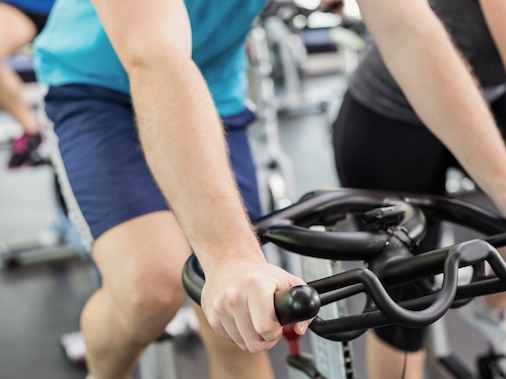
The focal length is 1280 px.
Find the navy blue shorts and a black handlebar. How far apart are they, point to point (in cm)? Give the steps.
Navy blue shorts: at (121, 155), depth ≈ 201.9 cm
Black handlebar: at (396, 255), depth ≈ 157.3 cm
Gap in the image plane ≈ 42.4 cm
Depth gap = 201.9 - 157.3 = 44.6 cm
Straight-line distance = sqrt(gap in the image plane^2 + depth gap^2) = sqrt(42.4^2 + 44.6^2) = 61.5 cm
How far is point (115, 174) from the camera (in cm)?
200.2
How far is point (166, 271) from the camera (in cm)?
193.1
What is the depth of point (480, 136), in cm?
182.0
